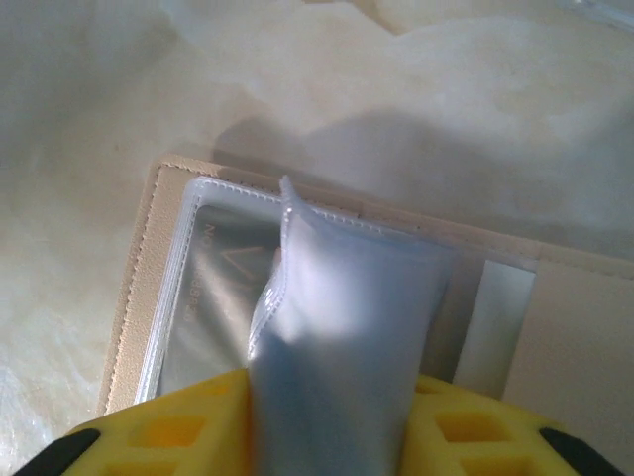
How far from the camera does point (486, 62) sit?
9.6 centimetres

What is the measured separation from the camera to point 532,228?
0.093 m

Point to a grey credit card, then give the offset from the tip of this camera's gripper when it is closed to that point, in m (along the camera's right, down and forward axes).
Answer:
[213,298], offset (-0.030, -0.019, 0.017)

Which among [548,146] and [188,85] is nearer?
[548,146]

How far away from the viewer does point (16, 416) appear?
124 millimetres

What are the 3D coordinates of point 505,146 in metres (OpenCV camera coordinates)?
(0.046, -0.024, 0.095)

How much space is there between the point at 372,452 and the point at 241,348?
50 millimetres

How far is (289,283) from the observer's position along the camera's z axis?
77 millimetres

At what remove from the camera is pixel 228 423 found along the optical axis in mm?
68

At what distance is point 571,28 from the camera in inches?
3.64

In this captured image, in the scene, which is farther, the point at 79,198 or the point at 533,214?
the point at 79,198

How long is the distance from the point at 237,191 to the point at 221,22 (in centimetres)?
5.0

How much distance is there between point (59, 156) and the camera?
0.404ft

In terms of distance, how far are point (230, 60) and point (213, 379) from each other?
0.282 feet

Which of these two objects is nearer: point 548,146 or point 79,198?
point 548,146

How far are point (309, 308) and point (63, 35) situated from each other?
0.123 meters

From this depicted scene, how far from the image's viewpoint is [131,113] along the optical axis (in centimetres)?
11.8

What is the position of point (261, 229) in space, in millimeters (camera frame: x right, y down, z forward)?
(-16, -4, 108)
